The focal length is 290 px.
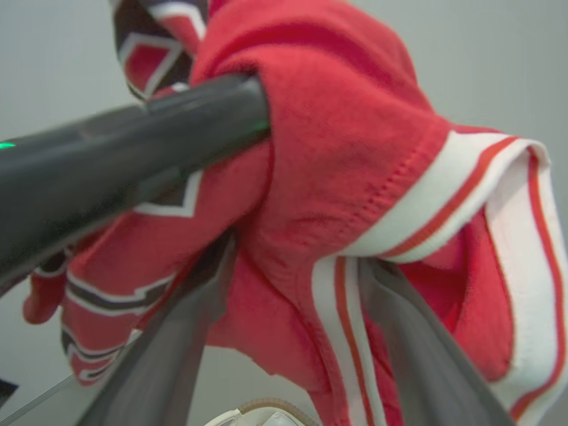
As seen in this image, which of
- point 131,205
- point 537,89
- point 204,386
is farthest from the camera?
point 204,386

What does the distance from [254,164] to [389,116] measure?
3.5cm

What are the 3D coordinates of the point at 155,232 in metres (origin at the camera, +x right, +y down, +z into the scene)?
(-0.032, 0.005, 0.072)

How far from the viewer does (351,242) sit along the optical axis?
7.7 cm

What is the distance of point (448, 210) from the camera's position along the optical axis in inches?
2.98

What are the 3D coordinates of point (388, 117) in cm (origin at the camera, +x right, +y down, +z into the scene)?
(2.5, -2.3, 6.9)

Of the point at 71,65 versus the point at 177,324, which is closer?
the point at 177,324

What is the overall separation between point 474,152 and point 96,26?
0.708 m

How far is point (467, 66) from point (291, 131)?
0.564 meters

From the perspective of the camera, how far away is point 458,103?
1.693 ft

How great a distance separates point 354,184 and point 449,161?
0.084 ft

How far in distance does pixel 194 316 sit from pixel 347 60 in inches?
2.93

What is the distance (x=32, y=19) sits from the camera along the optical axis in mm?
504

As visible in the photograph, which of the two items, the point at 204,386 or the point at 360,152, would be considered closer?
the point at 360,152

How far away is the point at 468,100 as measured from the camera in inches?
19.78

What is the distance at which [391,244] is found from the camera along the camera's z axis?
0.252 ft

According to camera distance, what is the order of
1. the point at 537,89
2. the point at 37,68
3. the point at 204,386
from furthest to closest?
the point at 204,386 > the point at 37,68 > the point at 537,89

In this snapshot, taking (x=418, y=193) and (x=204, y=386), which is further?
(x=204, y=386)

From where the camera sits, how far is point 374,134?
0.069 metres

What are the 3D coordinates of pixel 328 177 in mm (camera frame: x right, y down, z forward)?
(11, -9, 73)

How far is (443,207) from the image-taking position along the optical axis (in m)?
0.075

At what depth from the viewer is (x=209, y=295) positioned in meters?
0.081

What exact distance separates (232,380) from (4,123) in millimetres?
622
